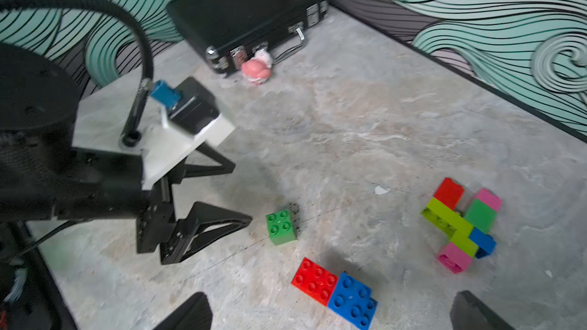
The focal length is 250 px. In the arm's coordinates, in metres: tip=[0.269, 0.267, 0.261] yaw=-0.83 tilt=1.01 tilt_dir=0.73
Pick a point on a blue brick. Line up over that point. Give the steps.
Blue brick: pixel (352, 303)
Going straight down, the gripper lands at: (323, 319)
Offset right in the image ~ 0.027 m
Offset up in the image ~ 0.012 m
Image right, in the arm's axes = (cos(yaw), sin(yaw)) = (cos(-0.83), sin(-0.83)) = (0.675, -0.738)
Image up, in the arm's axes = (-sin(yaw), cos(yaw)) = (0.738, 0.675)
Move = offset right * image right + offset up * image up = 0.027 * (0.675, -0.738) + 0.012 * (0.738, 0.675) = (0.027, -0.012) m
Goal = tip + move = (0.269, 0.267) + (0.027, -0.012) = (0.296, 0.255) m
Distance to move = sqrt(0.027**2 + (-0.012)**2) = 0.030 m
Lined up already (within 0.02 m)? 0.030 >= 0.02, so no
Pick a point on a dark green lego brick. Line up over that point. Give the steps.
Dark green lego brick: pixel (280, 230)
Going straight down, the gripper lands at: (323, 319)
Offset right in the image ~ -0.060 m
Offset up in the image ~ 0.099 m
Image right, in the arm's axes = (cos(yaw), sin(yaw)) = (cos(-0.83), sin(-0.83)) = (0.675, -0.738)
Image up, in the arm's axes = (-sin(yaw), cos(yaw)) = (0.738, 0.675)
Move = offset right * image right + offset up * image up = -0.060 * (0.675, -0.738) + 0.099 * (0.738, 0.675) = (0.033, 0.111) m
Goal = tip + move = (0.269, 0.267) + (0.033, 0.111) = (0.302, 0.378) m
Distance to move = sqrt(0.033**2 + 0.111**2) = 0.116 m
Lined up already (within 0.02 m)? 0.116 >= 0.02, so no
